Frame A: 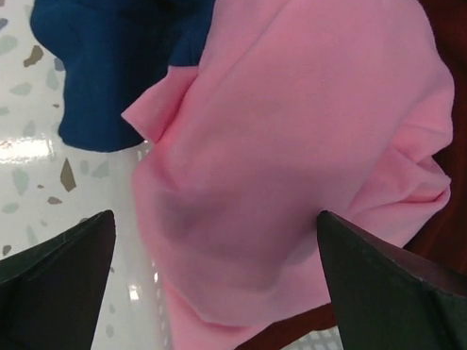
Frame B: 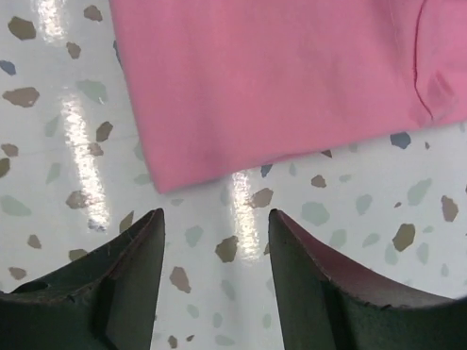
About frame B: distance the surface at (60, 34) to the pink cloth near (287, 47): 13.8 cm.
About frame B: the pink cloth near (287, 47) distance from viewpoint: 23.4 cm.
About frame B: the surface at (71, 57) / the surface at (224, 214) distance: 13.7 cm.
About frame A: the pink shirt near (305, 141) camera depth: 15.5 cm.
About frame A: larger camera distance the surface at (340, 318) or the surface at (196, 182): The surface at (196, 182).
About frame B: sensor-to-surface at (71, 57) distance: 21.8 cm.
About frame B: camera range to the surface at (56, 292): 6.8 cm.
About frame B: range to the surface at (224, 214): 24.8 cm.
